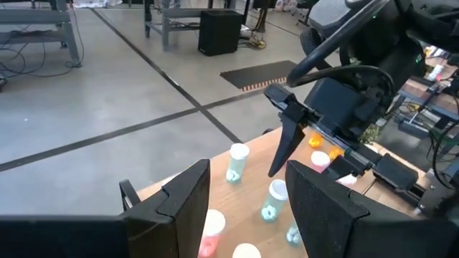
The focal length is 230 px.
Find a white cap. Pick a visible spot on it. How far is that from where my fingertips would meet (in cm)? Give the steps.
Where the fingertips would meet: pixel (252, 171), depth ≈ 11.0 cm
White cap: pixel (239, 150), depth ≈ 32.8 cm
Ahead = object depth − fingertip depth = 32.8 − 11.0 = 21.8 cm
Right of the fingertips ≈ 0.2 cm
Down from the fingertips ≈ 0.8 cm
Total distance = √(ahead² + right² + down²) = √(21.8² + 0.2² + 0.8²) = 21.8 cm
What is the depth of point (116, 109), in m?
2.069
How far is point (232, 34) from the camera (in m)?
3.410
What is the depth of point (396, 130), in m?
2.352
